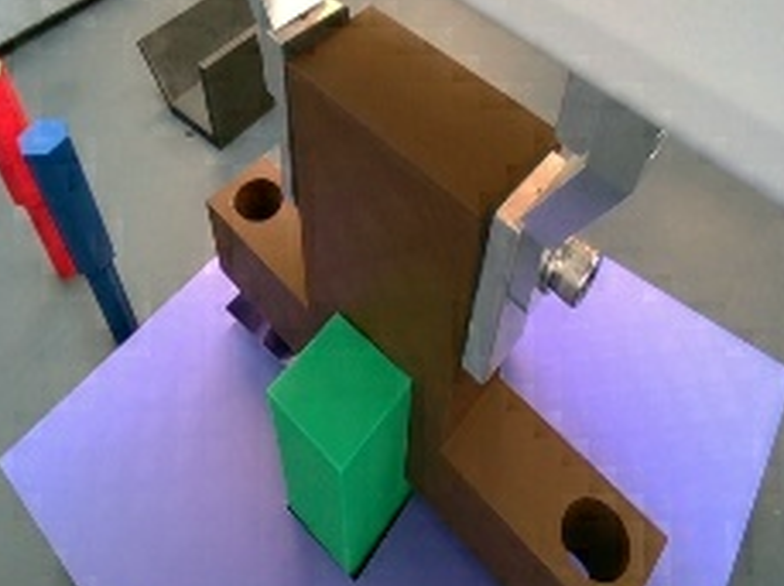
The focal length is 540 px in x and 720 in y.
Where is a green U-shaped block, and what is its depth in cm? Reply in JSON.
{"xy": [340, 412], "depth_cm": 15.2}
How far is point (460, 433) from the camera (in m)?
0.17
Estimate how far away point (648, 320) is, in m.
0.23
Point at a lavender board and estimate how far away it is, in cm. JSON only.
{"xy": [159, 484], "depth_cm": 20.3}
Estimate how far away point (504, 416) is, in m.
0.18
